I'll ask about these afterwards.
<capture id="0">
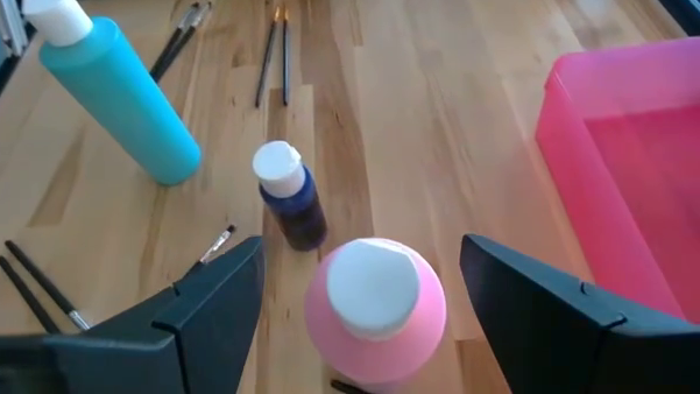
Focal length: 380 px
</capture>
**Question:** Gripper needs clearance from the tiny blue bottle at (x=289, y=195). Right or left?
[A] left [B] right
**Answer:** B

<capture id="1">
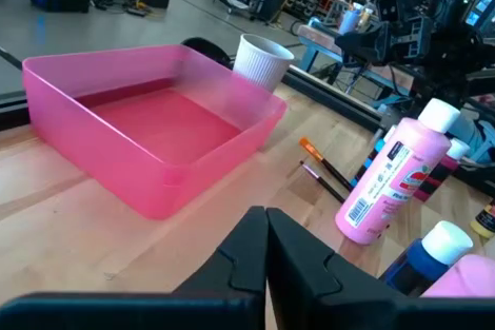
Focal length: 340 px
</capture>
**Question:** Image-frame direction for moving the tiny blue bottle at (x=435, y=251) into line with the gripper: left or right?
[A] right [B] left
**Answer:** B

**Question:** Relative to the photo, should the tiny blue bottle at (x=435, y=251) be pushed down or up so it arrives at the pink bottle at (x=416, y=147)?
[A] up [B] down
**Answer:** A

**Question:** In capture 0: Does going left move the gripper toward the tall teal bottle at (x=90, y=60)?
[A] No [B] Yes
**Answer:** B

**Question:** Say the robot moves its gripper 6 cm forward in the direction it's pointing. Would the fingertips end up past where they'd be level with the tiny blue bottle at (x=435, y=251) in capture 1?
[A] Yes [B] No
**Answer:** B

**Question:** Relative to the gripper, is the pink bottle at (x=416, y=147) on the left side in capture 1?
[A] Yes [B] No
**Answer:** B

